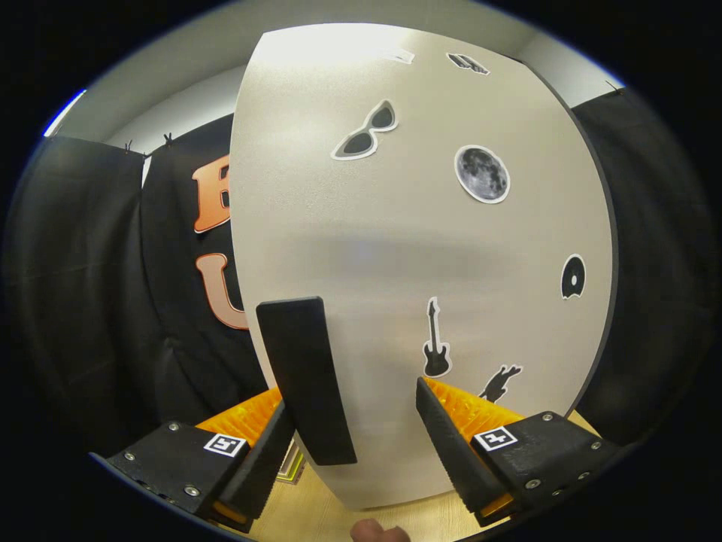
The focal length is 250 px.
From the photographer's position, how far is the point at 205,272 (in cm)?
67.0

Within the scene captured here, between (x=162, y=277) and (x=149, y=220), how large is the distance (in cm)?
28.0

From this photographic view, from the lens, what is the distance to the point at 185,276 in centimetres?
68.0

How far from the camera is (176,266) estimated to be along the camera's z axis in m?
0.682

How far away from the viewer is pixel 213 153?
66.4 cm

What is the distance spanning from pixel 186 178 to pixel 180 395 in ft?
3.064

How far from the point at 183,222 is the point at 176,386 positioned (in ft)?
2.275

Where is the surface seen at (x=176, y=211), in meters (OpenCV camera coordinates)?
(-0.659, -0.253, 0.680)

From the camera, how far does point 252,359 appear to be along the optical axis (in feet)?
2.200

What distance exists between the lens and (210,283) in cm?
66.9

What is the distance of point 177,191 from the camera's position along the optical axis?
0.680 m

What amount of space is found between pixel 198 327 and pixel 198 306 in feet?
0.292

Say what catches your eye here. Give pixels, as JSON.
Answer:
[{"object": "shoe cabinet door", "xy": [408, 248]}]

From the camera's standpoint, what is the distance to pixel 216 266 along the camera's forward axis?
26.15 inches

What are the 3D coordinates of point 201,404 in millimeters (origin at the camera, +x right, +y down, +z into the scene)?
(-611, 582, 663)
